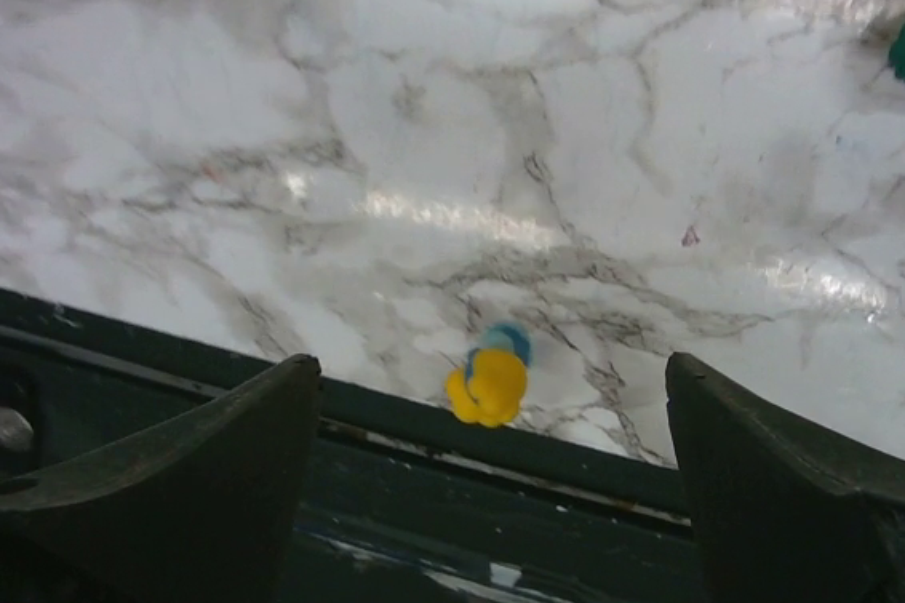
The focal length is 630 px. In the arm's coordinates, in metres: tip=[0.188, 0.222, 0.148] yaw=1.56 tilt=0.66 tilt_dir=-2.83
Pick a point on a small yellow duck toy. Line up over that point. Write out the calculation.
Small yellow duck toy: at (485, 389)
Spot straight below the gripper: (571, 257)
Error right in the picture ≈ -0.025 m
Error up in the picture ≈ -0.041 m
Picture right, in the arm's axes = (cos(yaw), sin(yaw)) = (cos(1.56), sin(1.56)) = (0.011, 1.000)
Picture up, in the arm's axes = (-sin(yaw), cos(yaw)) = (-1.000, 0.011)
Move = error right × picture right + error up × picture up = -0.025 × (0.011, 1.000) + (-0.041) × (-1.000, 0.011) = (0.041, -0.025) m
Goal = tip + move = (0.188, 0.222) + (0.041, -0.025) = (0.229, 0.197) m
Distance to move = √(0.041² + (-0.025)²) = 0.048 m
Lined up before the move (within 0.02 m)? 0.048 ≥ 0.02, so no
